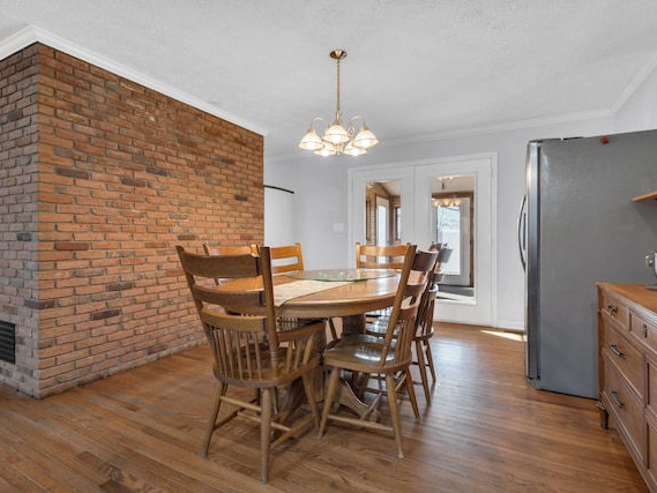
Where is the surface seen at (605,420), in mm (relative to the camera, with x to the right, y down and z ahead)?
(1490, 937, 1916)

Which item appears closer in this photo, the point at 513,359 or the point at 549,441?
the point at 549,441

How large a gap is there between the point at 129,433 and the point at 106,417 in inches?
11.6

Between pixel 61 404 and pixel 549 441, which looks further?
pixel 61 404

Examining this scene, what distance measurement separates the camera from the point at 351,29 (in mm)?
2264

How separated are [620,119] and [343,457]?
12.8ft

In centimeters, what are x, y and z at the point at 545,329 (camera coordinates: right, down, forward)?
(144, 55, 237)

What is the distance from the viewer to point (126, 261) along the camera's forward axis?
288 centimetres

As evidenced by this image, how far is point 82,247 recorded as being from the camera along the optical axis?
259 cm

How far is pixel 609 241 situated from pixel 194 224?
130 inches

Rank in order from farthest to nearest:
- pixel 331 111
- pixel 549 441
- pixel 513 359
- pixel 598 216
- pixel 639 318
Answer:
pixel 331 111, pixel 513 359, pixel 598 216, pixel 549 441, pixel 639 318

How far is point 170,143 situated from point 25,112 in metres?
1.02

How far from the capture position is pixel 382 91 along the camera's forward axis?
319cm

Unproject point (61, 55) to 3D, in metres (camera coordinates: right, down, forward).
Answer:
(-1.83, -1.31, 2.46)

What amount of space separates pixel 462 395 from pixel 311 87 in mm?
2693

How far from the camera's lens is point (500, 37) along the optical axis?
2353mm

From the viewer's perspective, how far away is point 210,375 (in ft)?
9.01

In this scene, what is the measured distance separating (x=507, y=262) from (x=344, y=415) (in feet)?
9.42

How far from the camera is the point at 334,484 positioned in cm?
151

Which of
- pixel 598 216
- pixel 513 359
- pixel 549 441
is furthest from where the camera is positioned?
pixel 513 359

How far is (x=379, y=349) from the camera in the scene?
1.93 meters

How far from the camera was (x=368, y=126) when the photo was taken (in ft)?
13.4

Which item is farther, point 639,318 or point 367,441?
point 367,441
